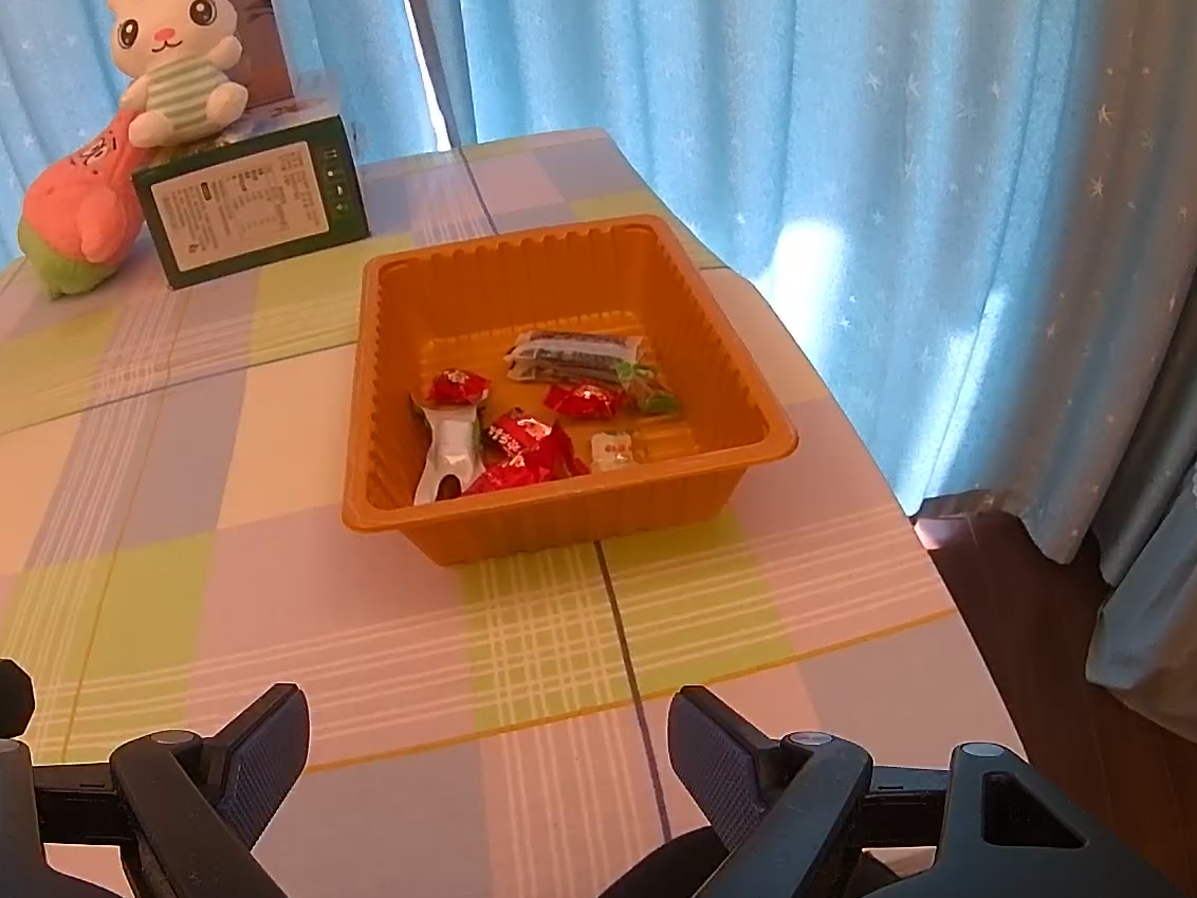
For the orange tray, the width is 21 cm.
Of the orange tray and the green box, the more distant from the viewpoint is the green box.
